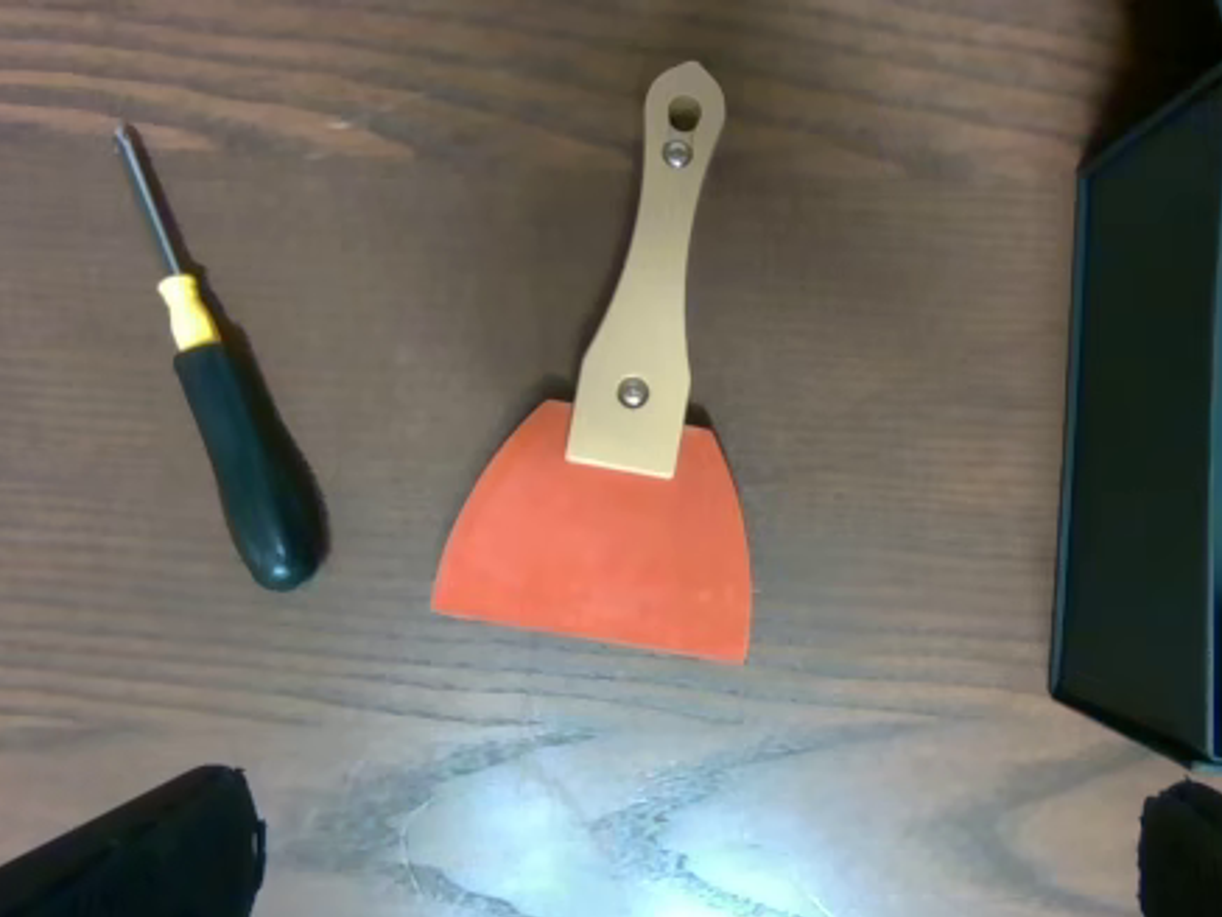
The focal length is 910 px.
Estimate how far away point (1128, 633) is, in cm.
26.2
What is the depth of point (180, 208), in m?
0.280
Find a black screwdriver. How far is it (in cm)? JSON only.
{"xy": [261, 476], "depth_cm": 26.5}
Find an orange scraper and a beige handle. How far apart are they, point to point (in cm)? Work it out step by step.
Orange scraper: pixel (597, 549), depth ≈ 27.8 cm
Beige handle: pixel (633, 387), depth ≈ 27.8 cm
Offset in the image plane ≈ 5.1 cm
Depth offset = 27.8 − 27.8 = 0.0 cm
Distance = √(offset in the image plane² + depth offset²) = √(5.1² + 0.0²) = 5.1 cm
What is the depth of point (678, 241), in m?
0.278
